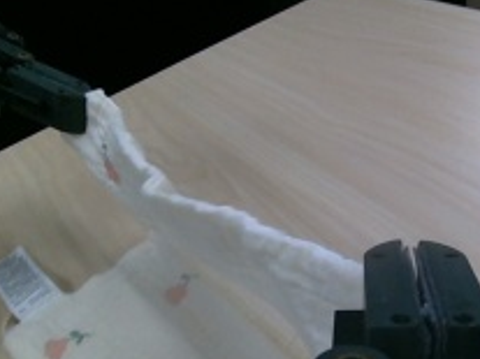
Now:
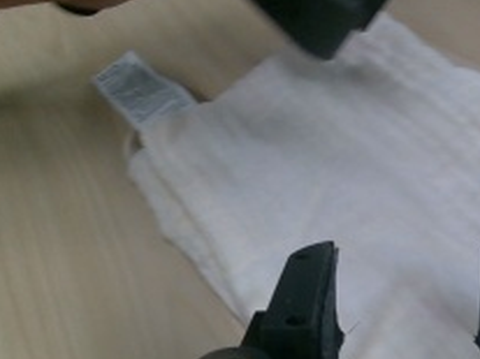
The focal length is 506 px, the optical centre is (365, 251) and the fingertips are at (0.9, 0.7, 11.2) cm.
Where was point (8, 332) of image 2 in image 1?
out of view
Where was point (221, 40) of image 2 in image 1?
[85, 238]
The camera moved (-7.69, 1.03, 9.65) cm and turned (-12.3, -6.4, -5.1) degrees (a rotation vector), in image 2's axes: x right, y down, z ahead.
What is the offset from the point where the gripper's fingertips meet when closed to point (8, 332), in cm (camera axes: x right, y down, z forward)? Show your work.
Same point in image 1: out of view, so can't triangulate
Estimated depth ≈ 19.8 cm
Right of the camera = (x − centre x) × depth ÷ focal length = (8 − 365) × 19.8 ÷ 506 = -14.0 cm
Down from the camera = (y − centre y) × depth ÷ focal length = (332 − 251) × 19.8 ÷ 506 = 3.2 cm
From the fingertips = (right, down, depth) − fingertips = (-14.0, 3.2, 19.8) − (0.9, 0.7, 11.2) = (-14.9, 2.5, 8.6) cm
Would the fingertips close on that exact spot? no
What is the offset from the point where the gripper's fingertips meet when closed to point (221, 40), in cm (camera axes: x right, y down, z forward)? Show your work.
Same point in image 1: (85, 238)
Lens distortion: small
Without the rotation = (85, 238) rotated by (12.3, 6.4, 5.1) degrees = (154, 108)
Disparity in y = 108 − 40 = 68 px
Pixels from centre = 108 − 251 = -143 px
Depth = (focal length × move down − pixels from centre × move ahead) ÷ disparity = (506 × 1.03 − (-143) × 9.65) ÷ 68 = (521.18 − (-1379.95)) ÷ 68 = 1901.13 ÷ 68 = 28.0 cm
Right of the camera ≈ -8.0 cm
Down from the camera ≈ -11.8 cm
From the fingertips = (right, down, depth) − fingertips = (-8.0, -11.8, 28.0) − (0.9, 0.7, 11.2) = (-8.9, -12.5, 16.8) cm
Would the fingertips close on that exact spot? no
